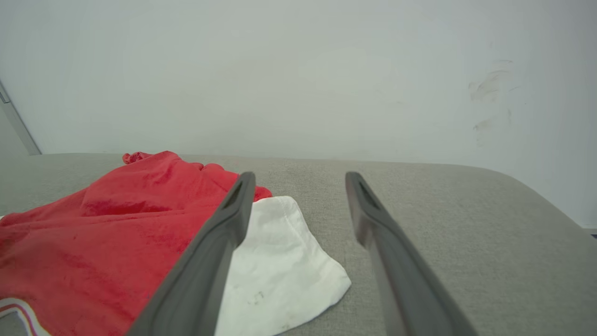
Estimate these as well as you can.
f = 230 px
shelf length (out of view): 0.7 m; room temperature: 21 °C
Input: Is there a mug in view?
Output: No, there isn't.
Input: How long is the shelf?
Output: 0.7 m
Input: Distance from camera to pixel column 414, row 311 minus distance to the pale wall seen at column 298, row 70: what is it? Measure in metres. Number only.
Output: -0.485
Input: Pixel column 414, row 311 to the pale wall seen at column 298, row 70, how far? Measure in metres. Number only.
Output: 0.551
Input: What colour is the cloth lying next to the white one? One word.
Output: Red
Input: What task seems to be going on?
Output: The gripper seems to be about to handle or fold cloth on a grey surface.
